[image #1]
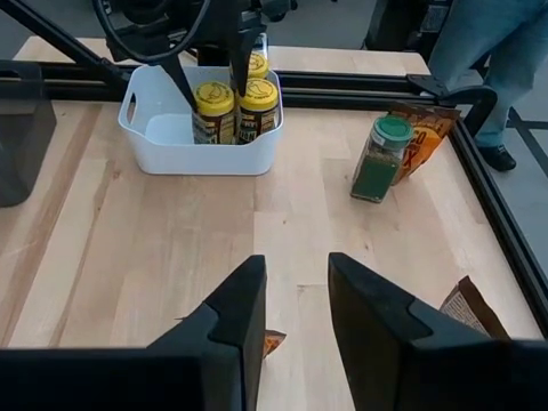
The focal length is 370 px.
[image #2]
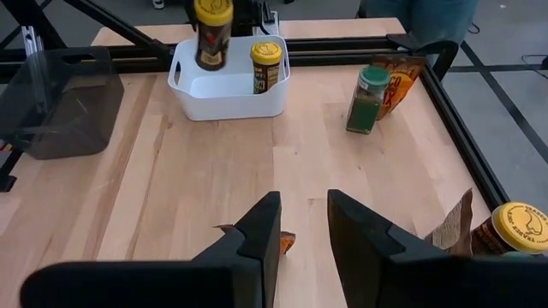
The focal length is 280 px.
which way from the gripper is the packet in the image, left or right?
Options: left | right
right
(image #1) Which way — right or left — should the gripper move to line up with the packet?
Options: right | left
right
